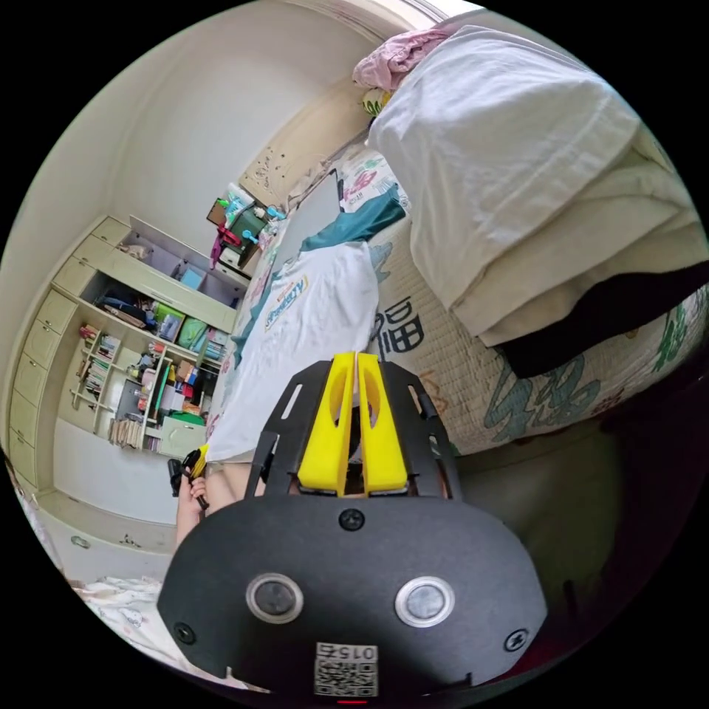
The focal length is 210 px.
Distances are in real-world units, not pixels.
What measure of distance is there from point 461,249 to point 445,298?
66 mm

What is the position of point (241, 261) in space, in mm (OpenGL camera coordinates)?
(-1669, 1448, -2581)

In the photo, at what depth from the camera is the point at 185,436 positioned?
2306 mm

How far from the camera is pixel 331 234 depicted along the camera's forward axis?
0.69 metres

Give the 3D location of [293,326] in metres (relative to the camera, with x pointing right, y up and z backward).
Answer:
(-0.190, 0.105, -0.620)

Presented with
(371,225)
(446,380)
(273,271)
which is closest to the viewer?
(446,380)

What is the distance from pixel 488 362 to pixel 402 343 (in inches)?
5.94

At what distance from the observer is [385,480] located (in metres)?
0.06

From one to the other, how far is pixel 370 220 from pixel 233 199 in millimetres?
2926

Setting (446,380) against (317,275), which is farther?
(317,275)

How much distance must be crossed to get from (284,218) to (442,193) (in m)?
2.51

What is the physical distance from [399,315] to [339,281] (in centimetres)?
22.8

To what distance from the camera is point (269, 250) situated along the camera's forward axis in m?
1.65

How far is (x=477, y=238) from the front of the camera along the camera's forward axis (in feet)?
0.41

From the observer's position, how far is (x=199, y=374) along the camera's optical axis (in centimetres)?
280.4

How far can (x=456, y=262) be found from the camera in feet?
0.54

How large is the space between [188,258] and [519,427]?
4627mm

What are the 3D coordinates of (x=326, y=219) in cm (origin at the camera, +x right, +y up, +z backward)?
(-13.9, 66.9, -85.7)

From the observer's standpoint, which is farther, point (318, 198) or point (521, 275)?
point (318, 198)

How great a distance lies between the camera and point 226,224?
7.263 feet

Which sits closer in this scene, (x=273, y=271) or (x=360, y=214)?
(x=360, y=214)

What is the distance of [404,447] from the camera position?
2.70 inches

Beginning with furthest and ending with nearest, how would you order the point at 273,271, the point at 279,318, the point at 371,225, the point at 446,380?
the point at 273,271
the point at 279,318
the point at 371,225
the point at 446,380
